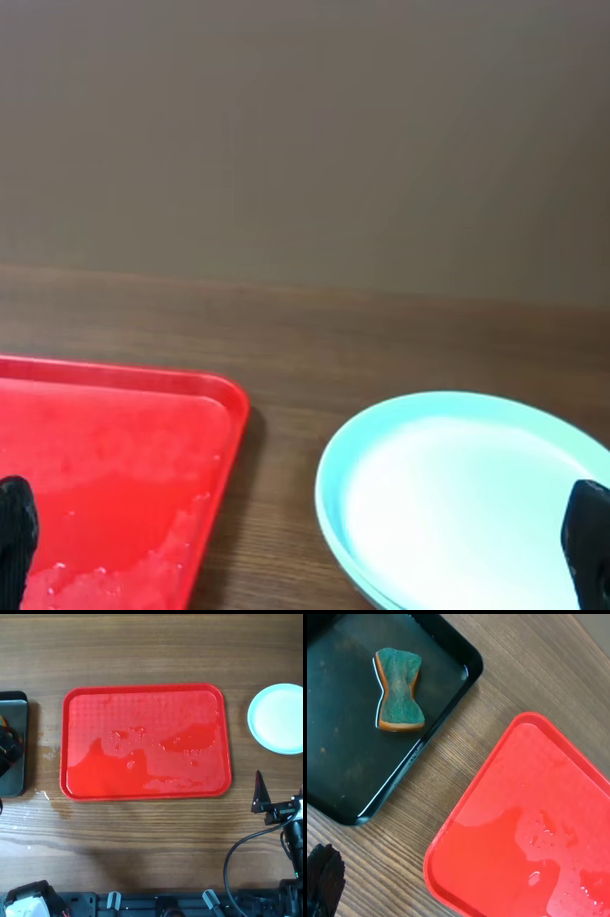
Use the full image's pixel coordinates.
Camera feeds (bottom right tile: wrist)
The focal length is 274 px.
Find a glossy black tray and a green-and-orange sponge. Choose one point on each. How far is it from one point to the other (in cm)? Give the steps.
Glossy black tray: at (309, 723), depth ~ 29.8 cm
Green-and-orange sponge: at (398, 689), depth ~ 31.5 cm
Gap in the image plane ~ 10.3 cm
Depth gap = 31.5 - 29.8 = 1.7 cm
Total distance = sqrt(gap in the image plane**2 + depth gap**2) = sqrt(10.3**2 + 1.7**2) = 10.4 cm
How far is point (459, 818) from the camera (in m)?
0.36
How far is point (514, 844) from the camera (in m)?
0.39
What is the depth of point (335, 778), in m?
0.30
